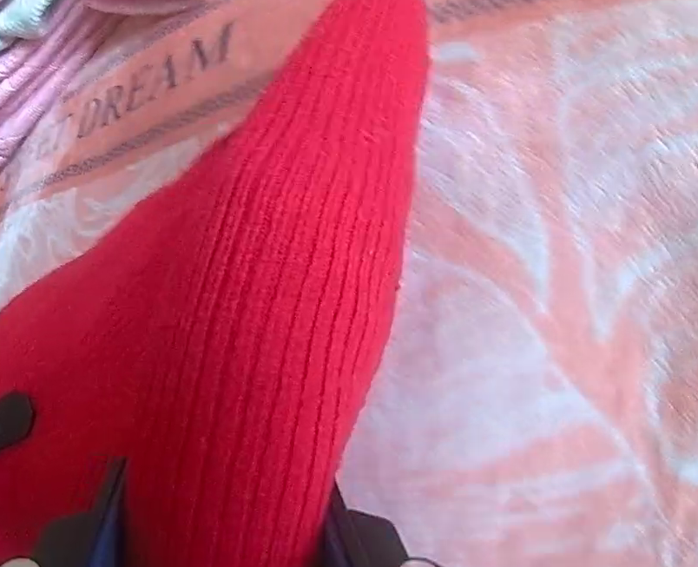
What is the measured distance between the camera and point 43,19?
0.419 meters

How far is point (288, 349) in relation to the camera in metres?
0.095

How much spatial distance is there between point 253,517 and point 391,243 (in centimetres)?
6.4

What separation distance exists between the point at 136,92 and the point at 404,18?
31.9cm

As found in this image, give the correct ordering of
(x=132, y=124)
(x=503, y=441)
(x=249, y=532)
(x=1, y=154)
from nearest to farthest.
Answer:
(x=249, y=532), (x=503, y=441), (x=132, y=124), (x=1, y=154)

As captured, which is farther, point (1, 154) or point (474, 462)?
point (1, 154)

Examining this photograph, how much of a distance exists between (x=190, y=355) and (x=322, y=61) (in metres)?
0.083

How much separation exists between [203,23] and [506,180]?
298mm

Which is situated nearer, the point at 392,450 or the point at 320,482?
the point at 320,482

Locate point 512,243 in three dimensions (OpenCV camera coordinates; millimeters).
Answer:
(53, -14, 167)

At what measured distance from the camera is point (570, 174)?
0.166m

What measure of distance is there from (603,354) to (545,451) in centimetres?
3.2

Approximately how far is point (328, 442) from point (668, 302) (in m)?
0.108

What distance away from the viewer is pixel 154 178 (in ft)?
1.113

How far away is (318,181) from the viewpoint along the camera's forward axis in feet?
0.359

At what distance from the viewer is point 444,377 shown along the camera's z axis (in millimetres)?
165

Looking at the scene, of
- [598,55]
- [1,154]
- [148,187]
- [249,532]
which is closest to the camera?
[249,532]

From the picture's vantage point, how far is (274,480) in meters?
0.089

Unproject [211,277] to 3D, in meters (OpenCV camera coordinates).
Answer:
(-0.025, -0.001, 0.097)

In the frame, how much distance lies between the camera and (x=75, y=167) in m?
0.423

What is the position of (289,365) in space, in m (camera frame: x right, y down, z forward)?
(-0.011, 0.015, 0.094)

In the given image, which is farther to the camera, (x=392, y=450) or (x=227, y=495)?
(x=392, y=450)

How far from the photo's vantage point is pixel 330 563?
85mm
